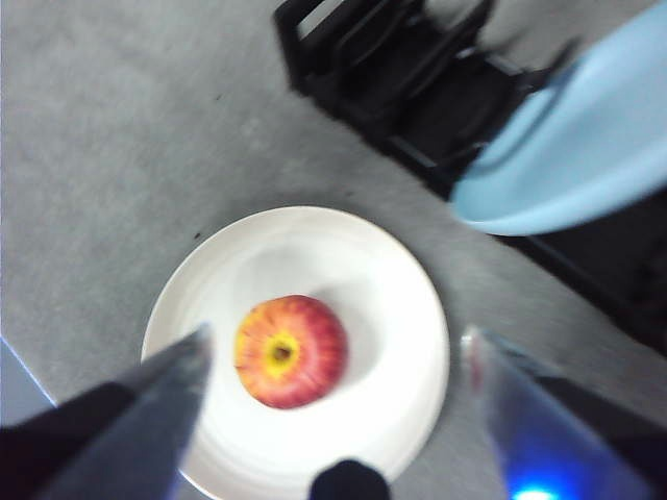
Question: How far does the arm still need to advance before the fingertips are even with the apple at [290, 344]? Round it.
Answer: Approximately 11 cm.

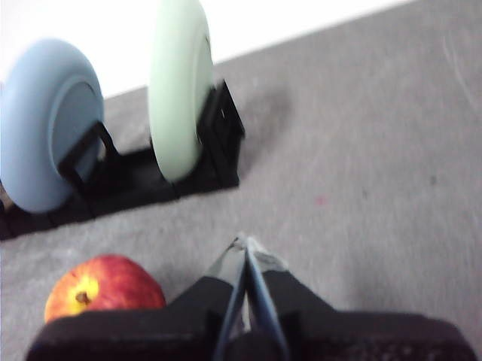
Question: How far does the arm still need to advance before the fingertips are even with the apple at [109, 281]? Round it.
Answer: Approximately 6 cm.

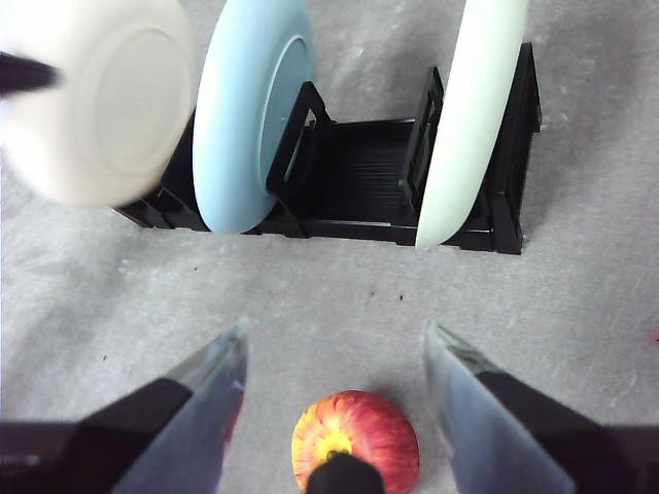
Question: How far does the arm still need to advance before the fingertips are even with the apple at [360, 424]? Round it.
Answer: Approximately 9 cm.

